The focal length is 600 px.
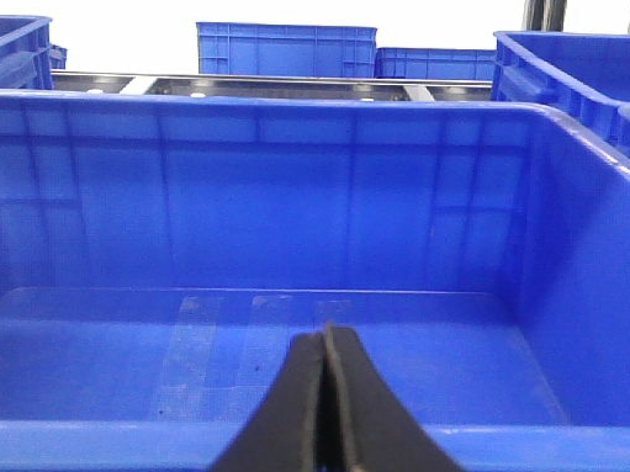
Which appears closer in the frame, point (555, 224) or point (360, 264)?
point (555, 224)

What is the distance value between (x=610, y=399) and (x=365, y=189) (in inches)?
7.91

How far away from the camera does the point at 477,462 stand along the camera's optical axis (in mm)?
154

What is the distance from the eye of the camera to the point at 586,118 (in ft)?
1.479

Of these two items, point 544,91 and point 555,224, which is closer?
point 555,224

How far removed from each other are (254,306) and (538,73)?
0.326 meters

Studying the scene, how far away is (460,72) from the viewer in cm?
127.5

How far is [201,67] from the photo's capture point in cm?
113.3

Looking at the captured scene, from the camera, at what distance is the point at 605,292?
32.8 cm

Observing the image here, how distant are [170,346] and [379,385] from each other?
1.122ft

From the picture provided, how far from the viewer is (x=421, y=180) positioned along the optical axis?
428mm

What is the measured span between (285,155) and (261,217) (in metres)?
0.051

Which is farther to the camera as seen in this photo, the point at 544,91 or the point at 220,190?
the point at 544,91

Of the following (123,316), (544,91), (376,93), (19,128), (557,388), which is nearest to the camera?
(557,388)

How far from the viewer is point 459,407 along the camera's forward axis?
36.7cm

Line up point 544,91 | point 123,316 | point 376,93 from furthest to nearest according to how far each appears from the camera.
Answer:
point 376,93 → point 544,91 → point 123,316

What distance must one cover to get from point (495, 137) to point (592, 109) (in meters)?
0.088

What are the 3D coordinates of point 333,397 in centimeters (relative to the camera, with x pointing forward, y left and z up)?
(9.2, -0.3, -2.4)

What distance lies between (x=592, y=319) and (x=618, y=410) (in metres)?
0.050

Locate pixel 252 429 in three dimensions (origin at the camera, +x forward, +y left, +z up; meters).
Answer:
(0.082, 0.008, -0.026)

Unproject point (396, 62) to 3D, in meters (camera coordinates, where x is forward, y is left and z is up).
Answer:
(1.272, -0.173, 0.370)

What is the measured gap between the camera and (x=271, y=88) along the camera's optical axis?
36.63 inches

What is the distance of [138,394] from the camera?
1.203 feet
